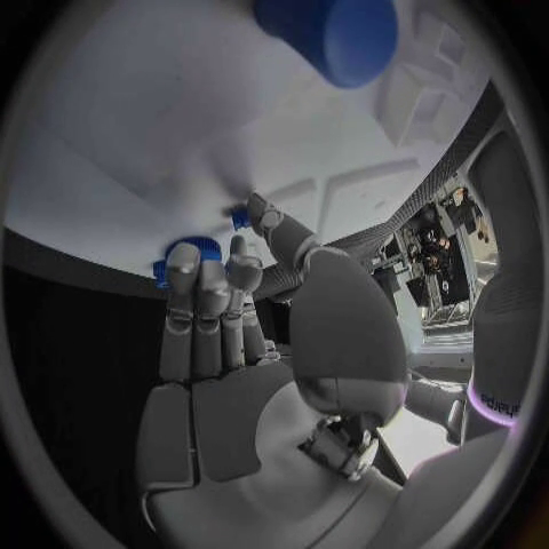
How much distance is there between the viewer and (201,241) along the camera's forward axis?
0.446 feet

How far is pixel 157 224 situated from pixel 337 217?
195mm

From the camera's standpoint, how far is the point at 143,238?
0.104 m

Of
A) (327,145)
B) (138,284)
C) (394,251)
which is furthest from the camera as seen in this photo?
(394,251)

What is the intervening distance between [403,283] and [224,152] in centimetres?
360.2

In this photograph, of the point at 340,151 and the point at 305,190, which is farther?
the point at 305,190

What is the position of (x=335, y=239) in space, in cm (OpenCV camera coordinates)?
(12.2, -5.1, 26.8)

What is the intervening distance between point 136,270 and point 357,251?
1.675 ft

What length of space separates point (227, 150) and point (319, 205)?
0.337 feet

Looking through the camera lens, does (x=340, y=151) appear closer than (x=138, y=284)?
Yes

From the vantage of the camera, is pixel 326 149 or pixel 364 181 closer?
pixel 326 149

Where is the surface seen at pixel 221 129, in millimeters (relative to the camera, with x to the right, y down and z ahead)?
(-24, -57, 61)

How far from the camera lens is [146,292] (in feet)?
0.712

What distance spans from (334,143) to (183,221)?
12.1 cm

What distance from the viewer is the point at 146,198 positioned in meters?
0.075

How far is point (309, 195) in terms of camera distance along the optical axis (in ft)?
0.401

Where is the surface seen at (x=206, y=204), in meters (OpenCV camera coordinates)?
(-0.047, -0.041, 0.104)

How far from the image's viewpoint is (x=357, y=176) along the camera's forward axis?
0.115 m

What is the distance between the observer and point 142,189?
68 mm

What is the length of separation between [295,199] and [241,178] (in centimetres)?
4.9

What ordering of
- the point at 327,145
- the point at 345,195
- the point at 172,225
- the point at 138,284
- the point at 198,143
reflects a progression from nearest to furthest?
the point at 198,143 < the point at 327,145 < the point at 172,225 < the point at 345,195 < the point at 138,284

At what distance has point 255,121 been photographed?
0.063 meters

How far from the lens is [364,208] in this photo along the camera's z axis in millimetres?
172
